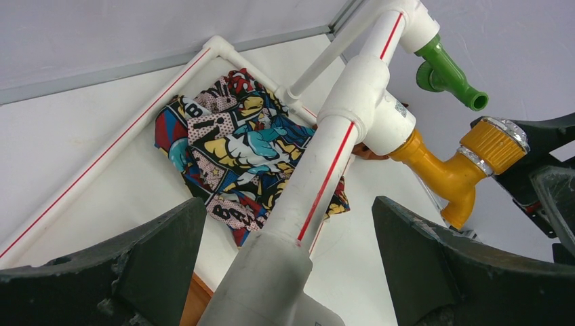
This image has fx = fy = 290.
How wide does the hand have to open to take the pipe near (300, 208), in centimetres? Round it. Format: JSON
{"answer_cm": 2}
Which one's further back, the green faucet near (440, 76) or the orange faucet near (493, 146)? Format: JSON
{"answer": "green faucet"}
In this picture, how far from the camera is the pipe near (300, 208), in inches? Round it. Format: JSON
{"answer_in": 5}
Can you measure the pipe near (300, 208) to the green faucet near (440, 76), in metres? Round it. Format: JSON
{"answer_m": 0.26}
